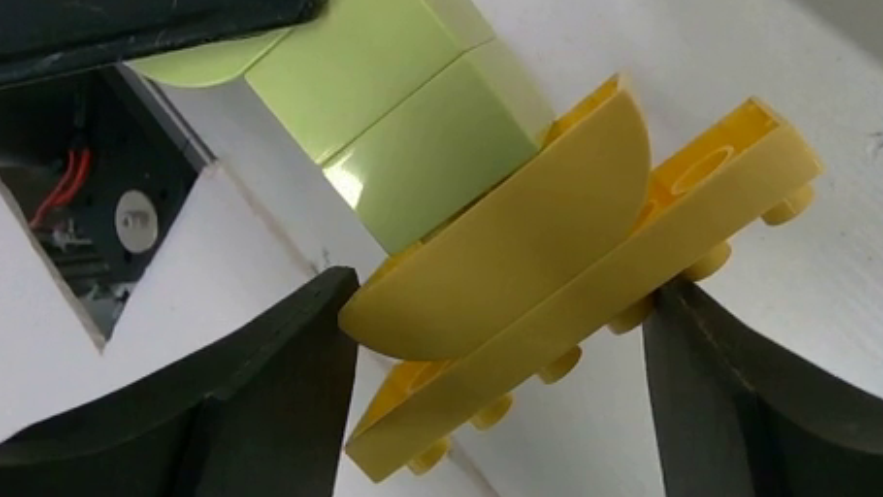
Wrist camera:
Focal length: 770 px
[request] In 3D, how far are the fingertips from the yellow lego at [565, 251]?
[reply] The distance separating the yellow lego at [565, 251] from the fingertips is 29 millimetres.
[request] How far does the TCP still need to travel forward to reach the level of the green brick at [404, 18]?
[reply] The gripper's remaining advance to be level with the green brick at [404, 18] is 14 millimetres.
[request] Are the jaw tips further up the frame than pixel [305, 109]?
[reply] No.
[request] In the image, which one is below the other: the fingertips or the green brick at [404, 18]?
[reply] In the image, the fingertips are below the green brick at [404, 18].
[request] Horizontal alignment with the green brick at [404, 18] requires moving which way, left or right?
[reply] To line up with the green brick at [404, 18], the gripper must shift left.
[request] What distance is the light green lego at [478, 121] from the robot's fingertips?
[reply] The straight-line distance between the gripper tips and the light green lego at [478, 121] is 40 millimetres.
